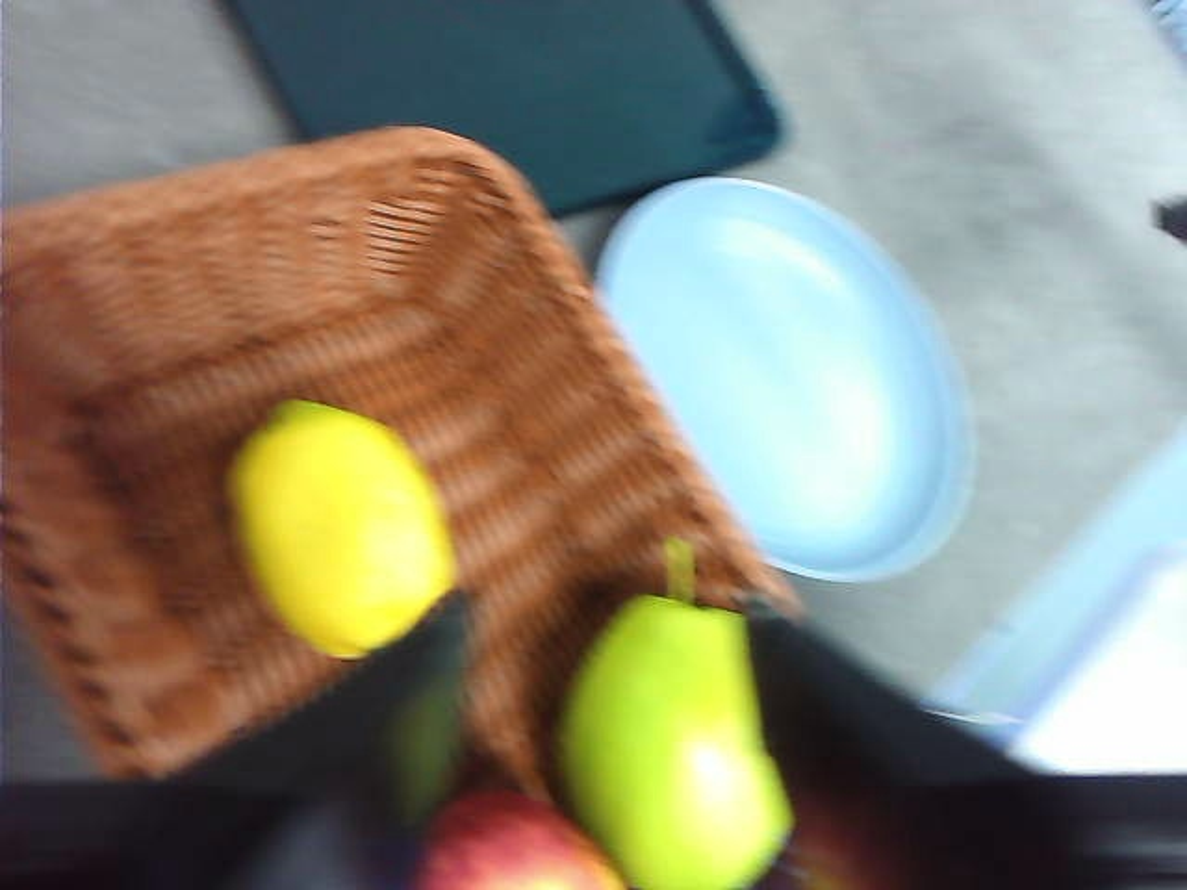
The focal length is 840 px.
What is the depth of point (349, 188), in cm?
28.6
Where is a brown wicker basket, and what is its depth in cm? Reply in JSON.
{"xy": [130, 297], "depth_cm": 26.1}
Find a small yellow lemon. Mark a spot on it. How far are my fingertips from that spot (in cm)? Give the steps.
Where the fingertips would meet: pixel (607, 616), depth ≈ 13.3 cm
Small yellow lemon: pixel (340, 527), depth ≈ 23.7 cm
Ahead = object depth − fingertip depth = 23.7 − 13.3 = 10.4 cm
Right of the fingertips ≈ -7.5 cm
Down from the fingertips ≈ -0.4 cm
Total distance = √(ahead² + right² + down²) = √(10.4² + (-7.5)² + (-0.4)²) = 12.8 cm
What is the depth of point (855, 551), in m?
0.398
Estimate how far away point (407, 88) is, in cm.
37.7
